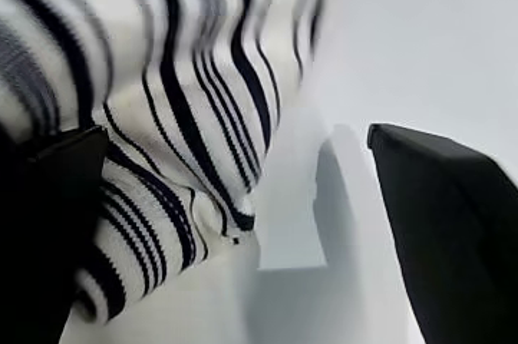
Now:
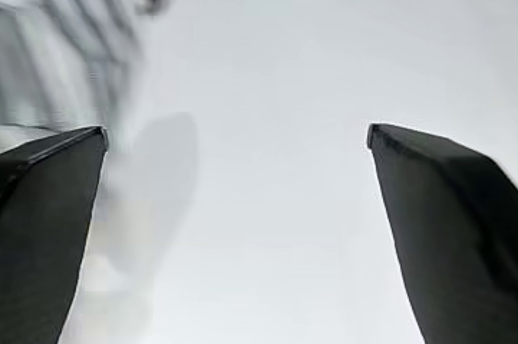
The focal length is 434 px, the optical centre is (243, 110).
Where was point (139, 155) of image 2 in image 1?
out of view
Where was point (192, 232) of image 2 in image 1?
out of view
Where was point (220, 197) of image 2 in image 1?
out of view
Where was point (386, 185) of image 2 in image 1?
on the gripper
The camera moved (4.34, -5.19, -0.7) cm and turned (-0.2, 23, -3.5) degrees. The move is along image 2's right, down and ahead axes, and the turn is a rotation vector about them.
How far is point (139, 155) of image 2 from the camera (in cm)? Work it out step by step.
In image 1: out of view, so can't triangulate
Depth by eye ≈ 15.7 cm
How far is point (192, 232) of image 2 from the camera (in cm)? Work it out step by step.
In image 1: out of view, so can't triangulate
Depth by eye ≈ 15.4 cm
